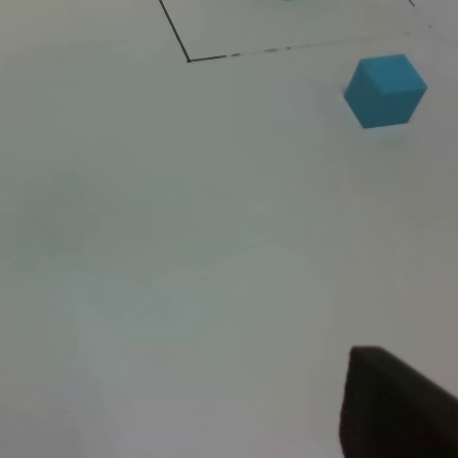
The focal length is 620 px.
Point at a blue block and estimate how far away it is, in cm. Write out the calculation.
Position in the image: (384, 93)
Edges: (344, 96), (427, 86)
Size in pixels = sqrt((427 - 344)^2 + (96 - 86)^2) = 84 px
Physical size ≈ 6.2 cm
Distance from the camera = focal length * physical size / size in pixels = 620 * 6.2 / 84 = 45.8 cm
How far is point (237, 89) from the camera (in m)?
0.511
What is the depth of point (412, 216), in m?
0.440
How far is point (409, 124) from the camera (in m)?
0.498
